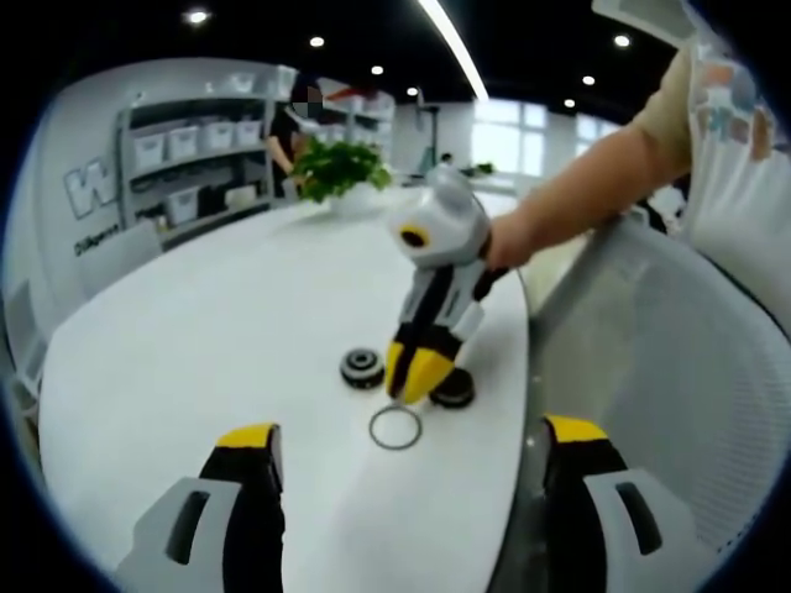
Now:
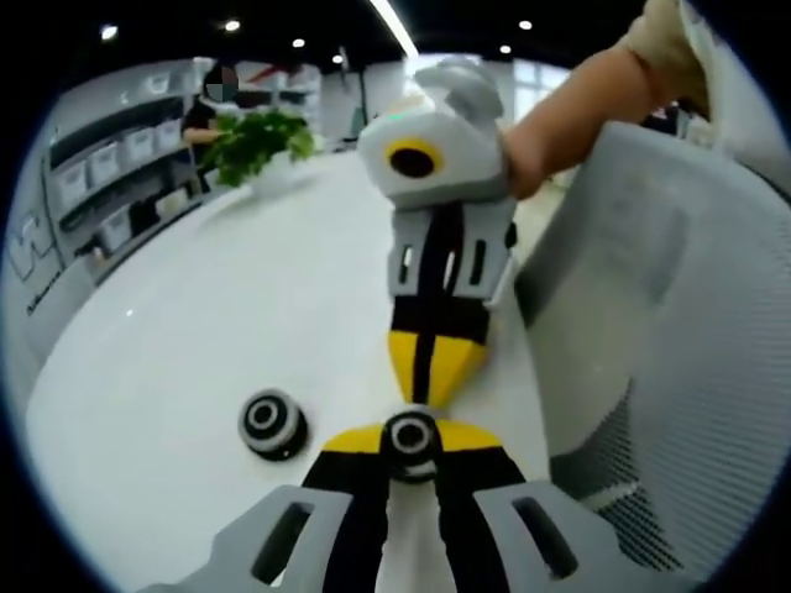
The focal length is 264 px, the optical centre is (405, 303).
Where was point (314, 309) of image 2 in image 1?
[392, 312]
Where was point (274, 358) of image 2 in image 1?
[363, 336]
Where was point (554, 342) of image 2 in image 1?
[549, 362]
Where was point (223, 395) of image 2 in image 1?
[321, 351]
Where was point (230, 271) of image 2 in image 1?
[320, 273]
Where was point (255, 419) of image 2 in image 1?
[355, 361]
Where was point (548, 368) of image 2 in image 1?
[542, 378]
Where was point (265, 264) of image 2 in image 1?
[351, 275]
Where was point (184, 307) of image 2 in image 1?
[279, 290]
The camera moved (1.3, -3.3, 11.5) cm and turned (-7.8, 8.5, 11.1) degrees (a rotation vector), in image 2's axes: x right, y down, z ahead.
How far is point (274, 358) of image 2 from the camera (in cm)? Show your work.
In image 1: (363, 336)
Lens distortion: too large to triangulate
Depth ≈ 18.7 cm
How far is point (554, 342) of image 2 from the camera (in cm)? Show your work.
In image 1: (549, 362)
Lens distortion: too large to triangulate
Depth ≈ 19.8 cm
